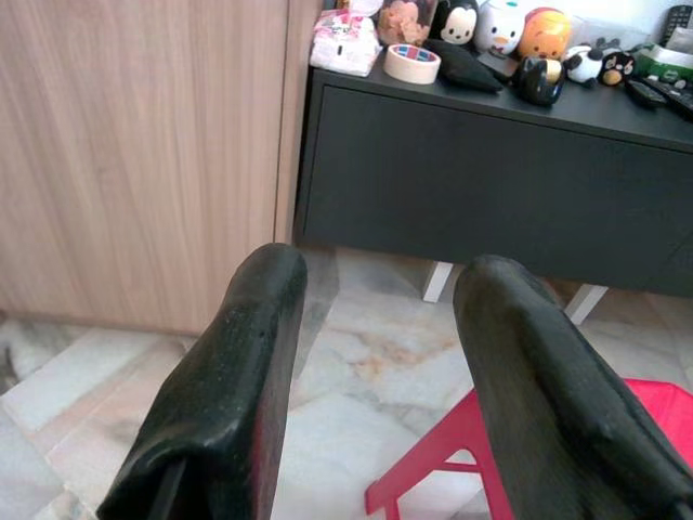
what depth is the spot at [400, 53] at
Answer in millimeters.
720
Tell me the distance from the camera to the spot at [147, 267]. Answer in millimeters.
713
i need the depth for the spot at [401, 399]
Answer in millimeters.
895
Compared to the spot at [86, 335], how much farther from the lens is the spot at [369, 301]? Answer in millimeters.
203
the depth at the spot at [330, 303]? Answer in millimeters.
1057
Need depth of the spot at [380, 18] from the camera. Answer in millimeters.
817
